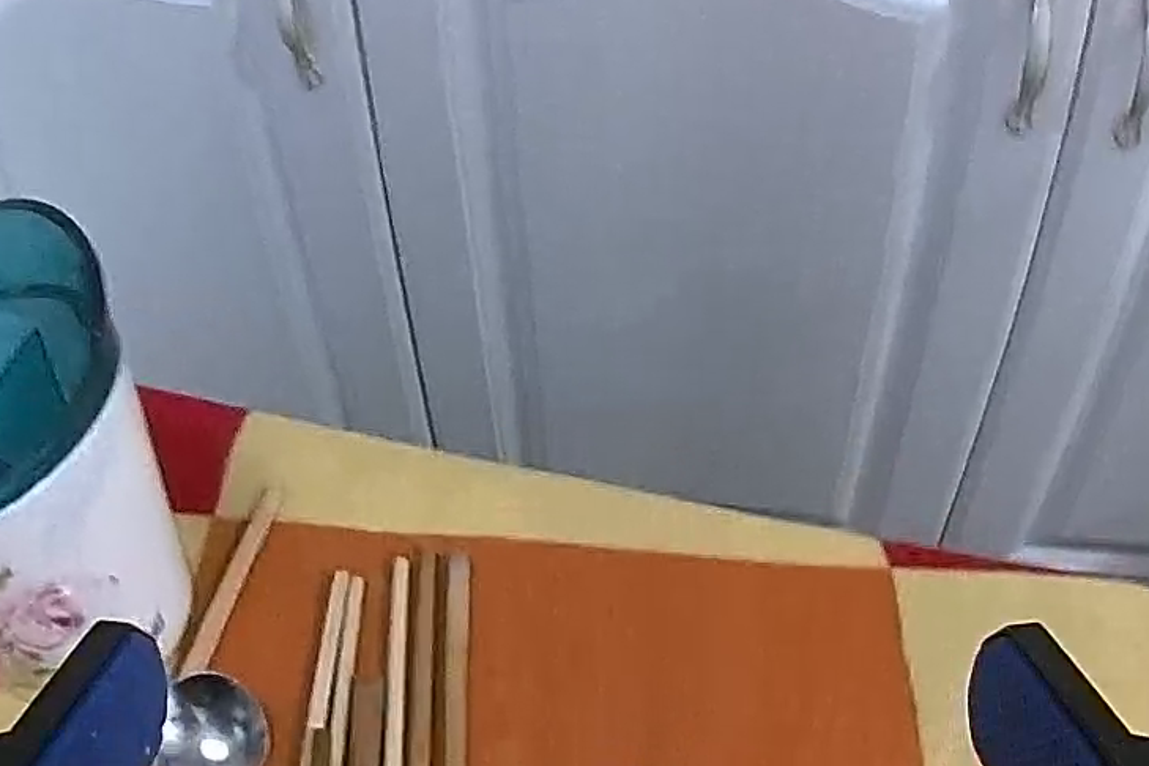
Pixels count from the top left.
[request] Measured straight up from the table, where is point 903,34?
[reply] 0.075 m
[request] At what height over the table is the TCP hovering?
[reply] 0.173 m
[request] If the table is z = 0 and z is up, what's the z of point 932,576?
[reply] 0.000 m
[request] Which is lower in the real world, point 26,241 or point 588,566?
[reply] point 588,566
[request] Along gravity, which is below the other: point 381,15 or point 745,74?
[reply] point 745,74
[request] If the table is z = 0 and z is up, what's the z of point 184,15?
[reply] 0.079 m
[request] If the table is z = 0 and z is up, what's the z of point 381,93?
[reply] 0.015 m
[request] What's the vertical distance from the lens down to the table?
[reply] 0.287 m
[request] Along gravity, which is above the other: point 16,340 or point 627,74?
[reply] point 16,340
